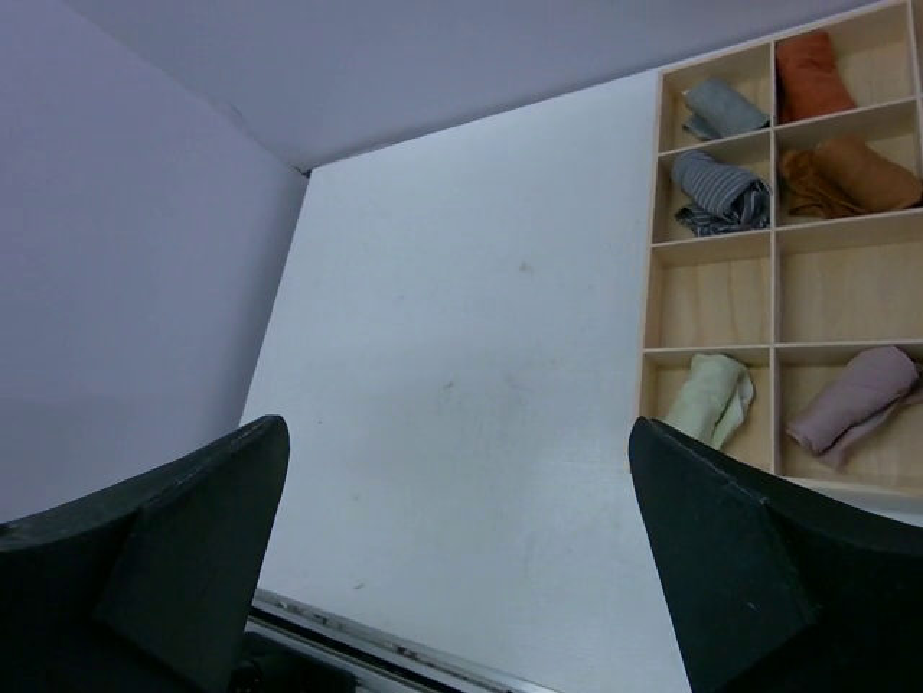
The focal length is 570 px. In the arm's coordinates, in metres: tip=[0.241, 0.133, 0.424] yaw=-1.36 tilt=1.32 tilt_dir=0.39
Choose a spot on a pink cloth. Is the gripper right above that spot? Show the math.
Pink cloth: pixel (880, 383)
Where the gripper would land: (737, 528)
Gap right in the picture: about 0.122 m
Gap up in the picture: about 0.096 m
Picture right, in the arm's axes = (cos(yaw), sin(yaw)) = (cos(-1.36), sin(-1.36)) = (0.209, -0.978)
Picture up, in the arm's axes = (-sin(yaw), cos(yaw)) = (0.978, 0.209)
Move = gap right * picture right + gap up * picture up = 0.122 * (0.209, -0.978) + 0.096 * (0.978, 0.209) = (0.119, -0.099) m
Target = tip + move = (0.241, 0.133) + (0.119, -0.099) = (0.360, 0.034) m
Length of the move = sqrt(0.119^2 + (-0.099)^2) = 0.155 m
Lined up (within 0.02 m)? 0.155 >= 0.02, so no
